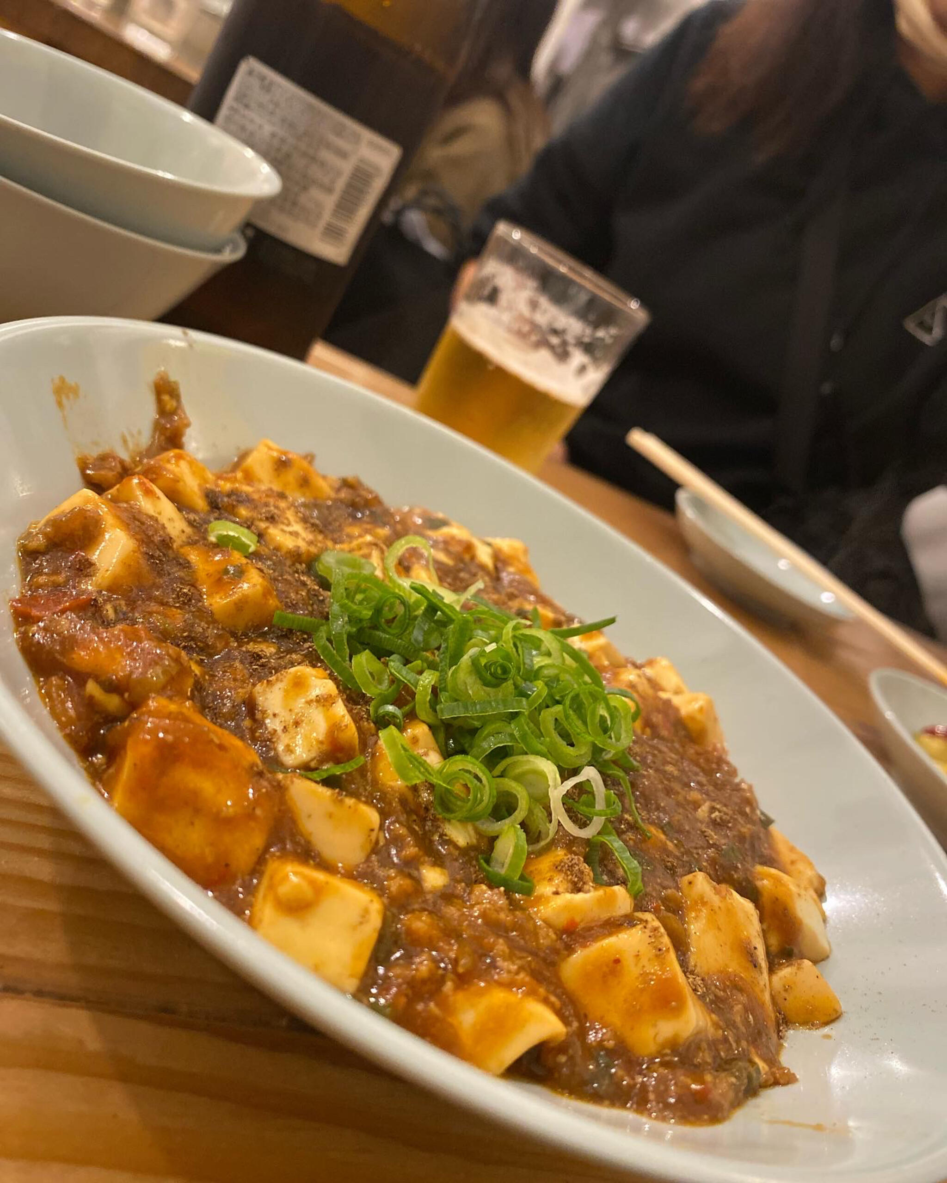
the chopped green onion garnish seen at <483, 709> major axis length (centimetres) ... 9
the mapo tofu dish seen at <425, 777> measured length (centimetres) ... 17
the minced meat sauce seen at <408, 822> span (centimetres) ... 17
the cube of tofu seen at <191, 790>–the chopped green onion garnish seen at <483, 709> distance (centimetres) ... 6
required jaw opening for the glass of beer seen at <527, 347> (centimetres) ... 6
